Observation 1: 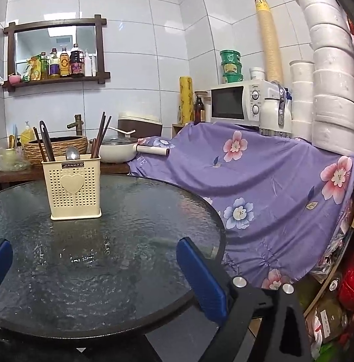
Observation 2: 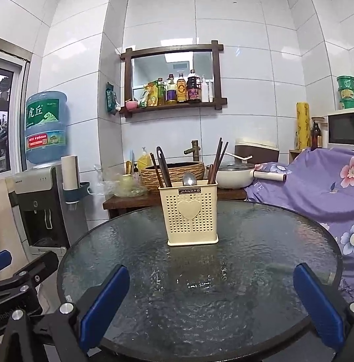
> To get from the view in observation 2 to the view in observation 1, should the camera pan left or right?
right
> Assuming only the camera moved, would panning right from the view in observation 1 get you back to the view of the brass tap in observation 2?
no
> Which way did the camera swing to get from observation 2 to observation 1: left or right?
right
